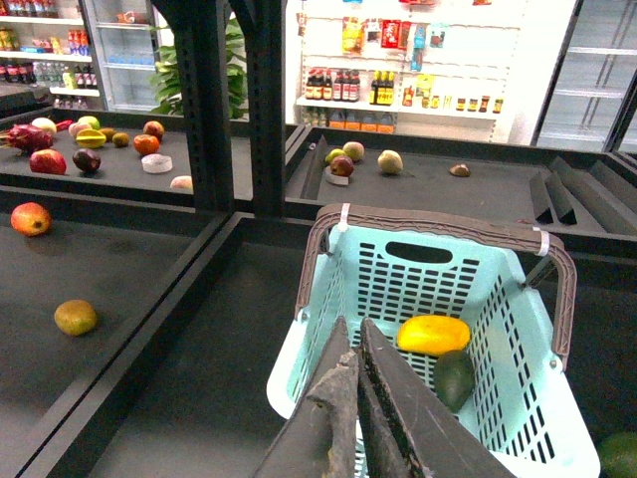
Q: What's the range from the camera to point (519,346)? Roughly is fine. Reply in plain English.
A: By my estimate, point (519,346) is 19 inches from the camera.
Q: What's the range from the camera to point (146,368)? Roughly is fine. Reply in plain English.
A: By my estimate, point (146,368) is 24 inches from the camera.
Q: What's the range from the camera to point (89,405)? Roughly is fine. Reply in plain English.
A: By my estimate, point (89,405) is 20 inches from the camera.
Q: What's the range from the camera to point (351,381)? Roughly is fine. Reply in plain English.
A: By my estimate, point (351,381) is 3 inches from the camera.
